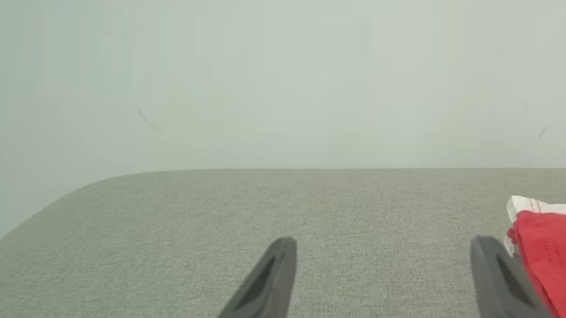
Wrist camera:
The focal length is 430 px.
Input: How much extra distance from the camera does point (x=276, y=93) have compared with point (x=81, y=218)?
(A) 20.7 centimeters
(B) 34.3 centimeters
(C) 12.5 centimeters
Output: (A) 20.7 centimeters
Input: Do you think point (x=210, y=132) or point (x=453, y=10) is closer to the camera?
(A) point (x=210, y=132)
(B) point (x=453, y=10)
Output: (B) point (x=453, y=10)
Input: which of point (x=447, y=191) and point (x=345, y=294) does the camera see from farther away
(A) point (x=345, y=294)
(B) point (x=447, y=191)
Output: (B) point (x=447, y=191)
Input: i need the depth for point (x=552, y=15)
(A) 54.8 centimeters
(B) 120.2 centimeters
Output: (A) 54.8 centimeters
